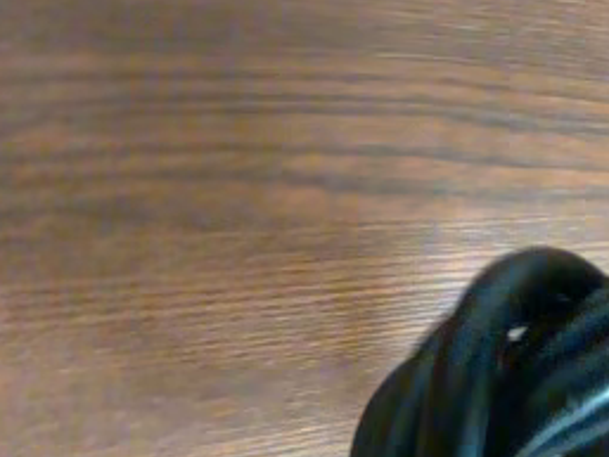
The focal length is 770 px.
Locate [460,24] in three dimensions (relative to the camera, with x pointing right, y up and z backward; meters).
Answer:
(0.045, 0.058, -0.218)

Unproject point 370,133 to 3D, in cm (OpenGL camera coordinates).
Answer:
(1.8, 2.5, -20.9)

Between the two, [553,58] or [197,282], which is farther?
[553,58]

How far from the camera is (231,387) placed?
0.197 m

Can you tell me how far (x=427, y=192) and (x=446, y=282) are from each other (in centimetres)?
2.7

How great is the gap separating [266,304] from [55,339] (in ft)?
0.161

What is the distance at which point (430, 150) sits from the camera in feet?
0.709

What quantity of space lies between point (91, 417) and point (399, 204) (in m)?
0.094

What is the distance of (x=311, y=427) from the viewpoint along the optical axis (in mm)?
205

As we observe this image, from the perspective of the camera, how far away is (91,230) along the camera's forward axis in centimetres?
18.5

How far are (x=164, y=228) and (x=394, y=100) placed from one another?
0.231 feet

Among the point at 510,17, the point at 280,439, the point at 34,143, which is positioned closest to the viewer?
the point at 34,143

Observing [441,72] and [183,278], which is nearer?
[183,278]

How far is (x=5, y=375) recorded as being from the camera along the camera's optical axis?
179 mm

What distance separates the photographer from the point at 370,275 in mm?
210

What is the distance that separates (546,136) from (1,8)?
14.8 centimetres

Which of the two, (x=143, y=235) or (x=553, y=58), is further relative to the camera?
(x=553, y=58)

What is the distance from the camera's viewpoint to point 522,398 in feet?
0.280

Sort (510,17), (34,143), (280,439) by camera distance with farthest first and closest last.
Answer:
(510,17), (280,439), (34,143)

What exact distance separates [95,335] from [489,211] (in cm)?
11.2

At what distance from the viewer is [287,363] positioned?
0.664 ft

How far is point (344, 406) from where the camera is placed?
0.208 meters

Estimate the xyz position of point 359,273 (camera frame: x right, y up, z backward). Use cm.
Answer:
(1.5, -1.2, -20.9)
